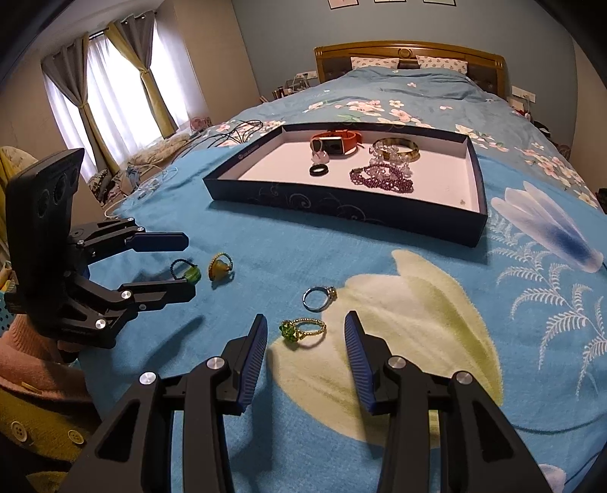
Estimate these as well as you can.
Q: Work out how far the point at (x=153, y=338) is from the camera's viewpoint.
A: 152 mm.
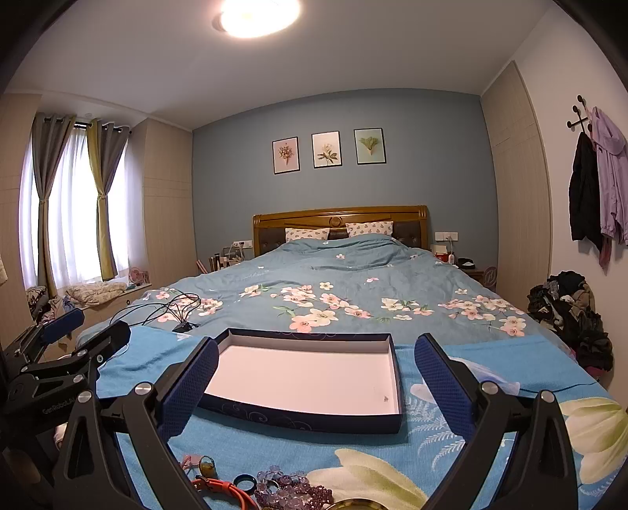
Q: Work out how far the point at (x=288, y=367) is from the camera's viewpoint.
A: 353 mm.
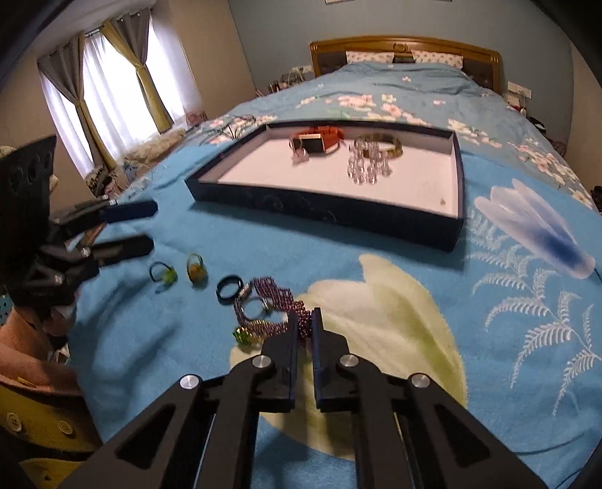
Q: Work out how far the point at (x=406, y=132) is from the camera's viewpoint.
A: 246 mm.
